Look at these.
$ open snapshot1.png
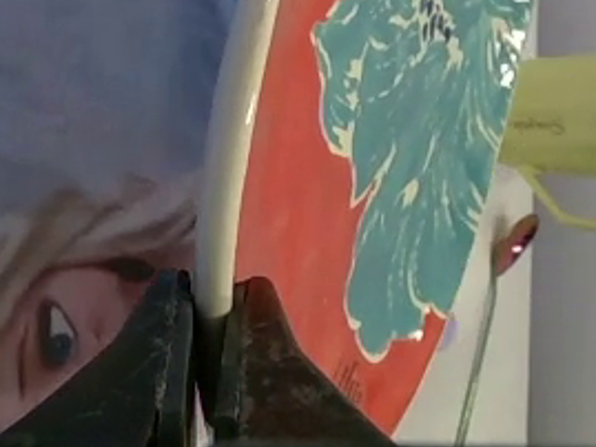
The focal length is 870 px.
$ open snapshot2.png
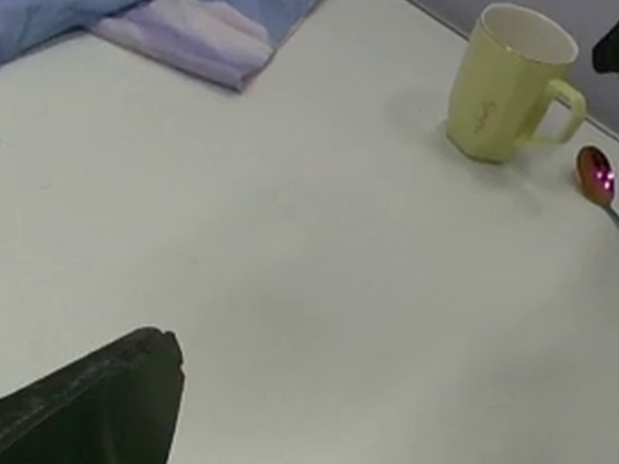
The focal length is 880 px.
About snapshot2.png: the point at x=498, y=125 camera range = 69.1 cm
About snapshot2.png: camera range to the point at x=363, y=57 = 79.4 cm
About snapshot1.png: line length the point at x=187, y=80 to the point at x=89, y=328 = 9.3 cm
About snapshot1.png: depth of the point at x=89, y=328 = 26.0 cm
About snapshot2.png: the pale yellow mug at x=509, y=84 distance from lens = 66.2 cm
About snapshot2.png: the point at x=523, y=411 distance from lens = 54.3 cm
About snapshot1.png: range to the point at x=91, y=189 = 26.0 cm
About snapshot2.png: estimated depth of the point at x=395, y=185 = 67.2 cm
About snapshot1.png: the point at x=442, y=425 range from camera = 56.8 cm
